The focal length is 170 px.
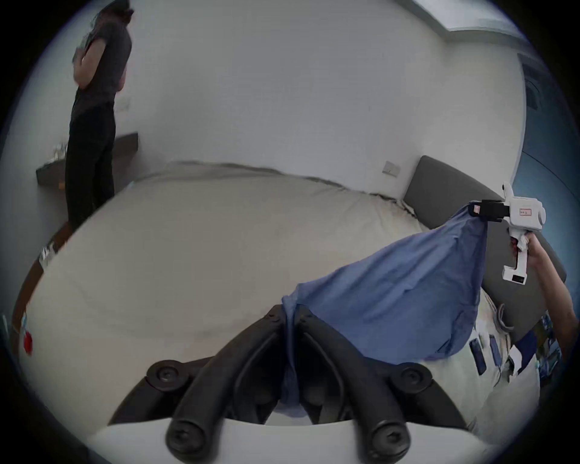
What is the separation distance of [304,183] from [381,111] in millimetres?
818

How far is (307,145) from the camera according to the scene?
107.3cm

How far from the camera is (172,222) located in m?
0.49

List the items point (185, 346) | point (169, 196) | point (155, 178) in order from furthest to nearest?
point (155, 178) → point (169, 196) → point (185, 346)

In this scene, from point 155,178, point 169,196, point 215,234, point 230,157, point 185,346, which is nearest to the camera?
point 185,346

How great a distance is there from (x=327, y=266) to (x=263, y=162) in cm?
90.5

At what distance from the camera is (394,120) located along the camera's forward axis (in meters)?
0.97

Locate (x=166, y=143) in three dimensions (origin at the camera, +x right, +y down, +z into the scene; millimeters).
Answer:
(-877, -638, 906)

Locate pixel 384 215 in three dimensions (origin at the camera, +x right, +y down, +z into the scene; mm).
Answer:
(582, -105, 964)

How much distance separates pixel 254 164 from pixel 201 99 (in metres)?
0.60

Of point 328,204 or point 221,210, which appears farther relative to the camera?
point 328,204

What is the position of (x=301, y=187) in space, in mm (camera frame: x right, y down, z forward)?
(66, -272, 1002)

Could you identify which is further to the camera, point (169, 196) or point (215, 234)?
point (169, 196)

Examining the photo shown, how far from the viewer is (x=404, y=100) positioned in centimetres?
85.2

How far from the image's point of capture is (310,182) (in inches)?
44.52

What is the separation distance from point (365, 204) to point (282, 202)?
59.4 cm

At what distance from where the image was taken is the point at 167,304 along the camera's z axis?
28.1 centimetres

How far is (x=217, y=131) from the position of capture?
941 millimetres

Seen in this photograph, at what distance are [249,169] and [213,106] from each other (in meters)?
0.51

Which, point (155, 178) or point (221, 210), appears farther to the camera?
point (155, 178)

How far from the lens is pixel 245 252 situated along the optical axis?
0.47 meters

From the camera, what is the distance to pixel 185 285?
335 mm

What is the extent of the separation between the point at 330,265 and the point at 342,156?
0.95 meters
